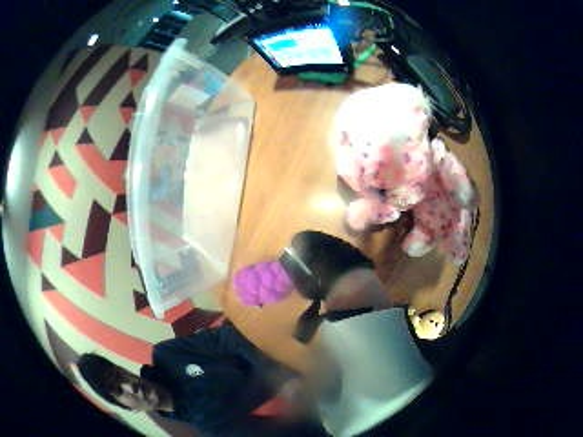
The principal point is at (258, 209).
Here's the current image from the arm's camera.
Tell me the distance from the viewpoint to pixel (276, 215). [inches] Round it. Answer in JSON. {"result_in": 9}
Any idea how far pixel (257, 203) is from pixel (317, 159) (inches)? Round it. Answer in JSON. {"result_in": 5}
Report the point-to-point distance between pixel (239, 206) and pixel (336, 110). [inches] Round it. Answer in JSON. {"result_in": 9}
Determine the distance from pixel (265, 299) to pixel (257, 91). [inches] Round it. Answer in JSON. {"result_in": 14}
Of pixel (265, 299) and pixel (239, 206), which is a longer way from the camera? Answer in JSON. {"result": "pixel (239, 206)"}
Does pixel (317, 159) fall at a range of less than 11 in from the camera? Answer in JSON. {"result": true}
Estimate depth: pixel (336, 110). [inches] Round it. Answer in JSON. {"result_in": 6}
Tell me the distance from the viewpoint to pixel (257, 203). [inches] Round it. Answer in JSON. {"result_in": 10}
